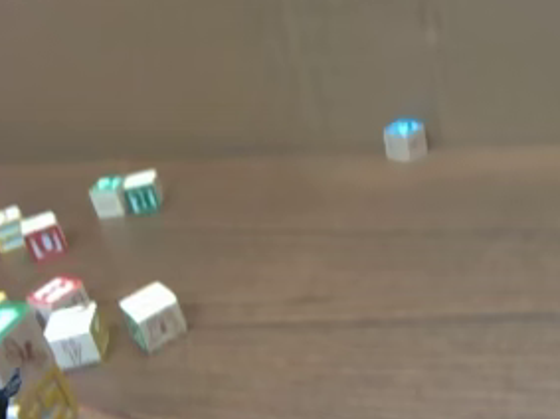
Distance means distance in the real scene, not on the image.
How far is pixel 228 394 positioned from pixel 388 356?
0.317 ft

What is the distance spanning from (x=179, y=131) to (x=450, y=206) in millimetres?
381

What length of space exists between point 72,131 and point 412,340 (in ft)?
2.071

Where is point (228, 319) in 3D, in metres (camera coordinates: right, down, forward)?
(-0.034, 0.076, 0.455)

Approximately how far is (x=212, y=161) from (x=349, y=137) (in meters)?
0.164

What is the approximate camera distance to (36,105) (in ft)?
2.918

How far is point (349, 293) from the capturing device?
44.5 centimetres

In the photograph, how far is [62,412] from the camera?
0.987 ft

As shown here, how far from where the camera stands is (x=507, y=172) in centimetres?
55.0

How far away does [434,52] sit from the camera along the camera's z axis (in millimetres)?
590

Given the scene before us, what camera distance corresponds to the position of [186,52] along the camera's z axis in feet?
2.364

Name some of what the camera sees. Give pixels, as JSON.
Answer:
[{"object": "tower", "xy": [16, 412]}]

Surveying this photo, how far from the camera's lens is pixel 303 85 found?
0.671m

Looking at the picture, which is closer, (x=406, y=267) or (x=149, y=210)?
(x=406, y=267)

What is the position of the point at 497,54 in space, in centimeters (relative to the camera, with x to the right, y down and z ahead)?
(20.0, -14.2, 56.5)

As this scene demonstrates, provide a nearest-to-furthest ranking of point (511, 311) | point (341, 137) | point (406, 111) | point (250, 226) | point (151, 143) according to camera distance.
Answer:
point (511, 311), point (250, 226), point (406, 111), point (341, 137), point (151, 143)

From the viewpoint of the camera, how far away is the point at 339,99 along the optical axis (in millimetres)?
660

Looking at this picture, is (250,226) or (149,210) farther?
(149,210)
